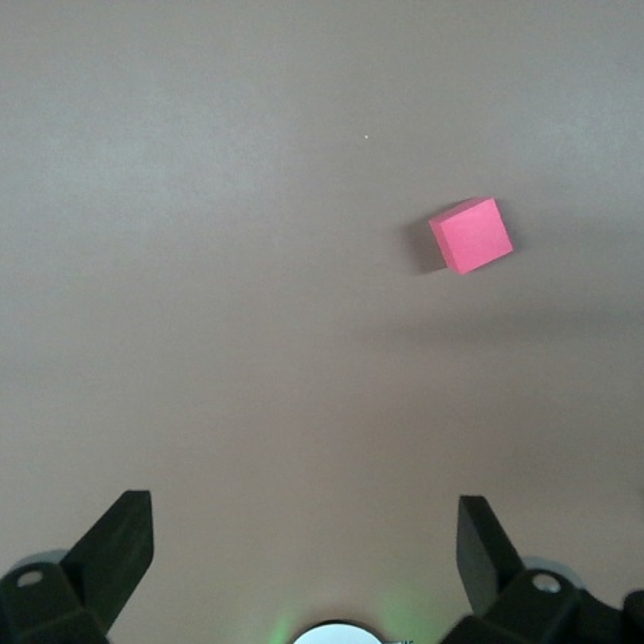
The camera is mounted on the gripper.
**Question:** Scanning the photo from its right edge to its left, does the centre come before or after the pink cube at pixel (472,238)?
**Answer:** after

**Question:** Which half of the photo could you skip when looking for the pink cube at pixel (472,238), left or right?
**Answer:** left

